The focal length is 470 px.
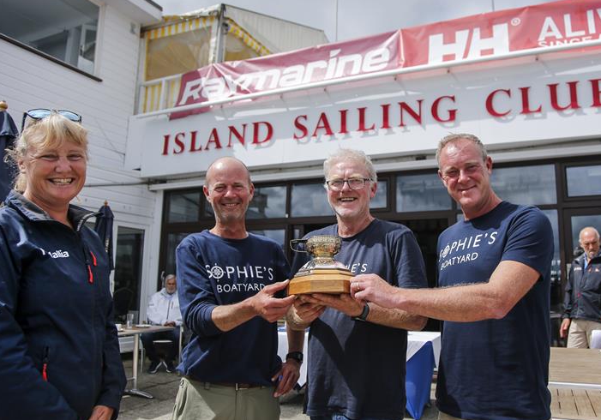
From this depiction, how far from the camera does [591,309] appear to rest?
18.7ft

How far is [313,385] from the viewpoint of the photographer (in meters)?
1.97

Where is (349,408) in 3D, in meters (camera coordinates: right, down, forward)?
(0.19, 0.77, 1.84)

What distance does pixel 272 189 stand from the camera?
335 inches

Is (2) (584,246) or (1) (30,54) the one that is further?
(1) (30,54)

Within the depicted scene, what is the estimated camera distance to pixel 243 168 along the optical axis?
2.30 m

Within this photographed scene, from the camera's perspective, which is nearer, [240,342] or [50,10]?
[240,342]

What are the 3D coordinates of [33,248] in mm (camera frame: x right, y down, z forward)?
(-866, 123, 1548)

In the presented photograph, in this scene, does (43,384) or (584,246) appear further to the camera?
(584,246)

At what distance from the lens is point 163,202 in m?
9.46

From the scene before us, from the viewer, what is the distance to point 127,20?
9.55m

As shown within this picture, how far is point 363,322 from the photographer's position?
6.39 feet

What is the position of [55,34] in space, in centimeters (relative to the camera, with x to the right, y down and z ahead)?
(-443, -317, 858)

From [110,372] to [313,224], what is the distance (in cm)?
637

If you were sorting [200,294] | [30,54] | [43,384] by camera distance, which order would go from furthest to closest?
[30,54], [200,294], [43,384]

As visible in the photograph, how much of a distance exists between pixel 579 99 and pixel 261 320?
5739 millimetres

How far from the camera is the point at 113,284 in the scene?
331 inches

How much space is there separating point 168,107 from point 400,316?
27.0 feet

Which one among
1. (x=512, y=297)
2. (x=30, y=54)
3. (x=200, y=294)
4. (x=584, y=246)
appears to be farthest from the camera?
(x=30, y=54)

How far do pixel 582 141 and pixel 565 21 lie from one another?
1.59 metres

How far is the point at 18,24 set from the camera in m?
8.09

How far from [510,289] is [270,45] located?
33.7 feet

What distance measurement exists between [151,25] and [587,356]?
955cm
